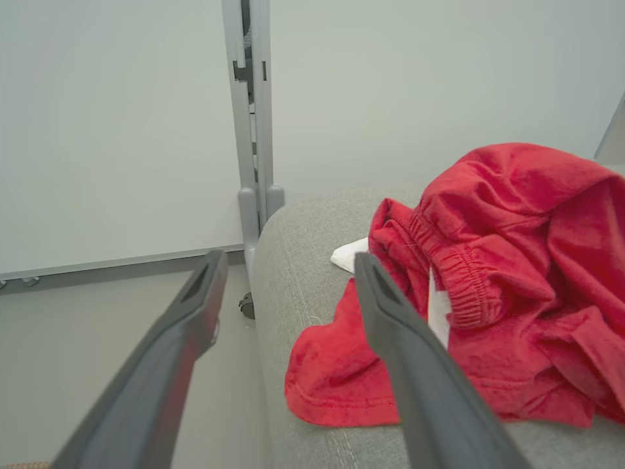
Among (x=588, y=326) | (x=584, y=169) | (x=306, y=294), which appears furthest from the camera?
(x=306, y=294)

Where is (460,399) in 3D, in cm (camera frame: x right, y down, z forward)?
(2.9, 3.2, 6.5)

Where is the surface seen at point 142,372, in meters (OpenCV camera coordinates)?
(-0.035, 0.028, 0.062)

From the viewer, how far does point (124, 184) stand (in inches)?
25.92

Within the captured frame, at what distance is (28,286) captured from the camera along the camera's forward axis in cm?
76.0

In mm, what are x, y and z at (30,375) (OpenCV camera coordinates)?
(-557, 281, 561)

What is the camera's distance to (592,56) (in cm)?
79.4

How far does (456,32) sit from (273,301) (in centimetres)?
68.1

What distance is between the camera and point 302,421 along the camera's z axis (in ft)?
0.811

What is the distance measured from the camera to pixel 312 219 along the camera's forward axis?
421mm

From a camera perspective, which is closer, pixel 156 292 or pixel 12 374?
pixel 12 374

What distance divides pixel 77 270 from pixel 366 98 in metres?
0.803

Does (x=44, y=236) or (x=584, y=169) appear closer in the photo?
(x=584, y=169)

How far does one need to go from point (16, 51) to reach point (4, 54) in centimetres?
2.3

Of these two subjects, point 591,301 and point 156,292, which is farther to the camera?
point 156,292

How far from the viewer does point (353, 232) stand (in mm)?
380

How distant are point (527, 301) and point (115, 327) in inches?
29.82

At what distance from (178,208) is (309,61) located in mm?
429

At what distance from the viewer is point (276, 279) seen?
373mm

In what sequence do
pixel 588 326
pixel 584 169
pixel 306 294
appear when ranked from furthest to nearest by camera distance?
pixel 306 294, pixel 584 169, pixel 588 326

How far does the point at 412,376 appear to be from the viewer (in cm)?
7.1

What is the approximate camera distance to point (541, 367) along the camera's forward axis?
0.184 meters

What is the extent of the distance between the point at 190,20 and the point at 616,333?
0.687 metres
